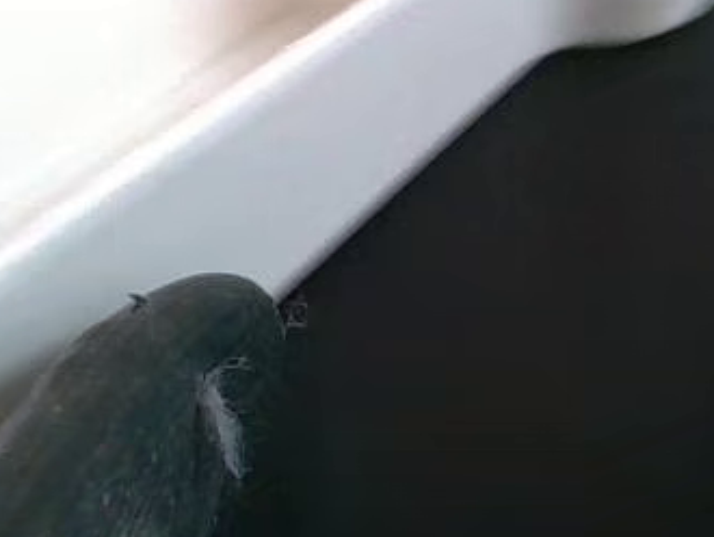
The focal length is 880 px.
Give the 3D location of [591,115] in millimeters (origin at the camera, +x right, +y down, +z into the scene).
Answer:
(39, -25, 140)

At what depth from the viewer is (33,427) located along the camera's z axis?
0.069 metres

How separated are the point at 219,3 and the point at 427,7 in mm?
53

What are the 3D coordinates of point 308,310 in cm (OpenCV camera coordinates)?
(-0.6, 0.5, 11.5)

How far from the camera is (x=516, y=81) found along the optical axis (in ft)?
0.481

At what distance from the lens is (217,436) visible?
0.259 feet

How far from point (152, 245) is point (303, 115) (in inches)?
0.90

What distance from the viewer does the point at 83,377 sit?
73 mm

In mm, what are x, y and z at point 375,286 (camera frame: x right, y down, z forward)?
(3, 2, 118)

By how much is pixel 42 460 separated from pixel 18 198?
0.266 feet

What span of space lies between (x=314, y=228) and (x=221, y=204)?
0.020 metres

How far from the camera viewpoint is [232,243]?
10.3cm

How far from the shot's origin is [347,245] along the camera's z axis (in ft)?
0.408

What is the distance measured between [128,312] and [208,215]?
0.020 m

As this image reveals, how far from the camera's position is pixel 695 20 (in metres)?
0.152

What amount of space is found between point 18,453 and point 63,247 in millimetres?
25

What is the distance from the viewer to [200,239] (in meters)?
0.099

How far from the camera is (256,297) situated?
0.089 metres
